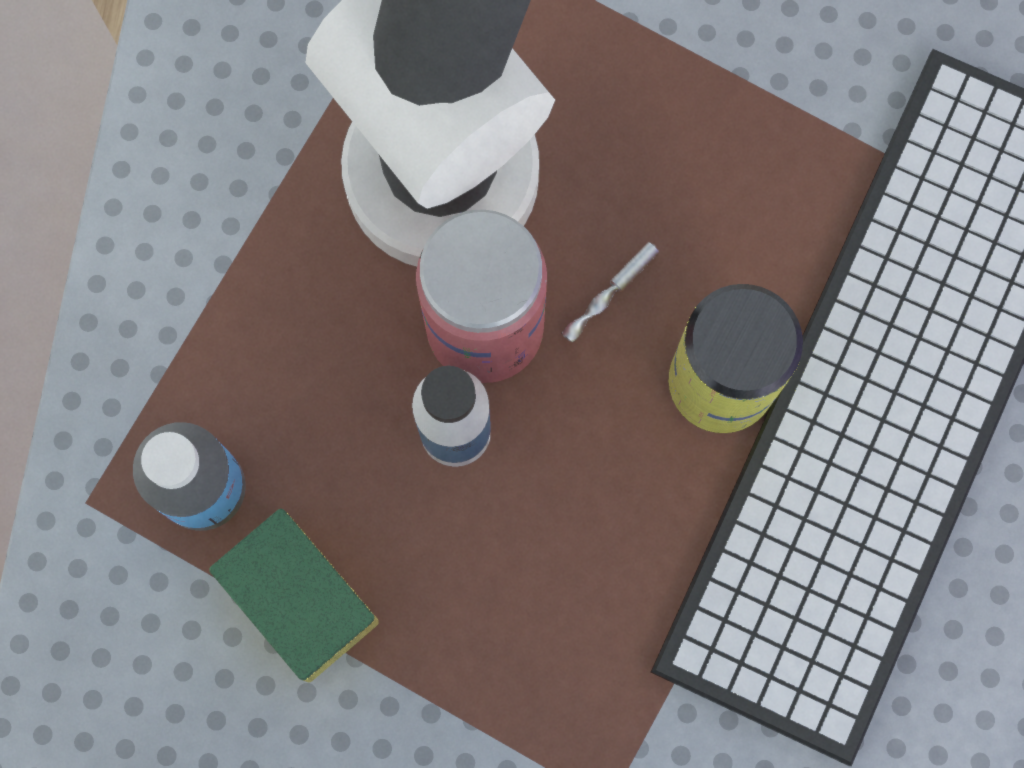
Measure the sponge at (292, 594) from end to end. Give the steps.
True size ≈ 8.9 cm
Endpoints: (245, 538), (342, 653)
Size in the image = sqrt((342 - 245)^2 + (653 - 538)^2) = 150 px
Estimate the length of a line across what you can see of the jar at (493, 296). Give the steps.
True size ≈ 7.0 cm
Endpoints: (419, 296), (545, 296)
Size in the image = 545 - 419 = 126 px
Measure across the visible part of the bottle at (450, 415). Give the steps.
True size ≈ 4.2 cm
Endpoints: (415, 418), (489, 413)
Size in the image = sqrt((489 - 415)^2 + (418 - 413)^2) = 74 px
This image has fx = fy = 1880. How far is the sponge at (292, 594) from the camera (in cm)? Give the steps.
Distance from the camera = focal length * true size / size in the image = 1880 * 8.9 / 150 = 111.5 cm
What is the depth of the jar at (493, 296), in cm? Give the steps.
Distance from the camera = focal length * true size / size in the image = 1880 * 7.0 / 126 = 104.4 cm
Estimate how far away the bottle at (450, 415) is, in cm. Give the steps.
Distance from the camera = focal length * true size / size in the image = 1880 * 4.2 / 74 = 106.7 cm
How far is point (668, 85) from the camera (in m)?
1.203
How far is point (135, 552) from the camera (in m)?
1.146
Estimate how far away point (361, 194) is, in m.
1.153
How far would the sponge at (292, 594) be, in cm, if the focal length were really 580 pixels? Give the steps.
Distance from the camera = focal length * true size / size in the image = 580 * 8.9 / 150 = 34.4 cm
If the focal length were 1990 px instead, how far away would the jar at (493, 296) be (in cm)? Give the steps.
Distance from the camera = focal length * true size / size in the image = 1990 * 7.0 / 126 = 110.6 cm
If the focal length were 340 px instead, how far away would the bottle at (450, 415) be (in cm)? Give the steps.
Distance from the camera = focal length * true size / size in the image = 340 * 4.2 / 74 = 19.3 cm
